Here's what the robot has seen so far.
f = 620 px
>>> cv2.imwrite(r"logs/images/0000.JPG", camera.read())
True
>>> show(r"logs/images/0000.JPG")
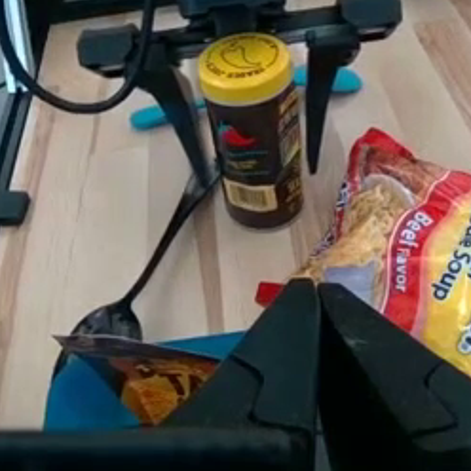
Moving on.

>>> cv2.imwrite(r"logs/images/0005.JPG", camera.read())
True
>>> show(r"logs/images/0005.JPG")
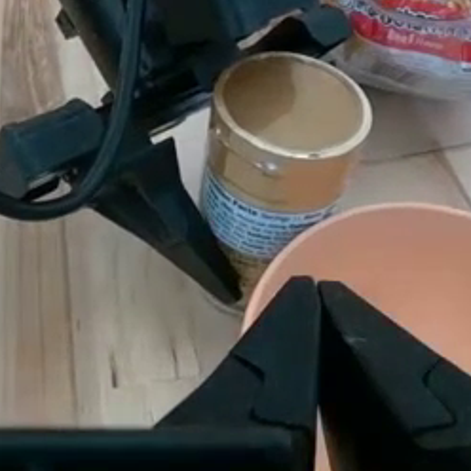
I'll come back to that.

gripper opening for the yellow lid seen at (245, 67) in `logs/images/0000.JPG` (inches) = 2
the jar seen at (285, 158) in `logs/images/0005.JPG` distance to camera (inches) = 8
